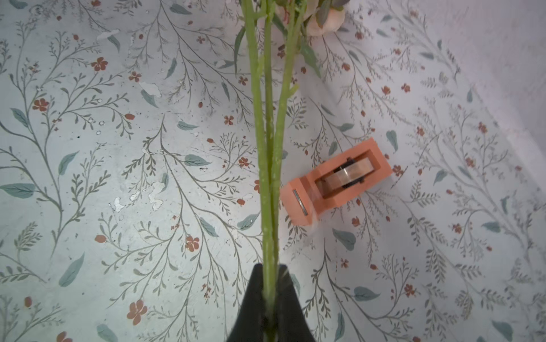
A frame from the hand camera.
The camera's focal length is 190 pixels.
Comparing the peach bloom @ 327,25 and the tape dispenser @ 333,183, the more distant object is the peach bloom.
Pixel 298,290 has a depth from the camera of 21.6cm.
The z-distance from the camera to pixel 111,232 is 20.3cm.
Checking pixel 85,141 against pixel 75,21, the farther from the camera turns out to be pixel 75,21.
Along the camera's viewing axis, pixel 383,122 is 29.7cm out.
The distance separating the peach bloom @ 327,25 and the tape dispenser @ 333,183 is roughly 24.2cm.
